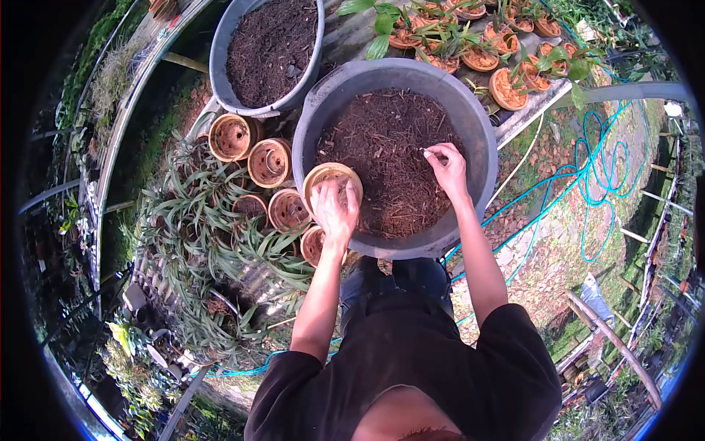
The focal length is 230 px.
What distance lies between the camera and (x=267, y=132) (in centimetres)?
72.8

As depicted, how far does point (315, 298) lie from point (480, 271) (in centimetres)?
33.9

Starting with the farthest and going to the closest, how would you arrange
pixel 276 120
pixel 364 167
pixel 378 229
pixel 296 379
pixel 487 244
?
pixel 276 120 → pixel 378 229 → pixel 364 167 → pixel 487 244 → pixel 296 379

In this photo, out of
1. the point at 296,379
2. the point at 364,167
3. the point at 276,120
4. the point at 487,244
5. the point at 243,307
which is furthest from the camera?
the point at 243,307

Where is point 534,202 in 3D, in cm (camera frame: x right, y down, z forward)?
(119.4, -16.4, 126.5)

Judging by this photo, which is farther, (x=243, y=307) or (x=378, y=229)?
(x=243, y=307)

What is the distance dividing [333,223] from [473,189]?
0.41 meters

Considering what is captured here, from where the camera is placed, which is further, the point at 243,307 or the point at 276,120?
the point at 243,307

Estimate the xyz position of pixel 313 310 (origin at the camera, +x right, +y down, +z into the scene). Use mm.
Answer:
(-104, 171, 425)

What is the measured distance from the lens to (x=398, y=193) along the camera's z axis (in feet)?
1.91

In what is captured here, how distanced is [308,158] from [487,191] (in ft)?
1.60

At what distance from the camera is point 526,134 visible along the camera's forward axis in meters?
1.15

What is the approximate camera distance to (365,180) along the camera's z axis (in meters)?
0.58

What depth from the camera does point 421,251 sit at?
0.59 metres

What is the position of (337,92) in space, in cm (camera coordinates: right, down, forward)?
(-7.6, -35.1, 52.2)

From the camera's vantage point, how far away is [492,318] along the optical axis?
316 mm

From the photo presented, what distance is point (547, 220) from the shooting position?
50.57 inches

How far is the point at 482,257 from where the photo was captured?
1.341 ft

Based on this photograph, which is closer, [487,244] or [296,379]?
[296,379]

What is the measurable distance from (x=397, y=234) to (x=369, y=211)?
4.30 inches

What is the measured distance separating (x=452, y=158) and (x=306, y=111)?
1.227 ft

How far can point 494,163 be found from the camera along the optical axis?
516mm

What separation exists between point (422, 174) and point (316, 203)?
282mm
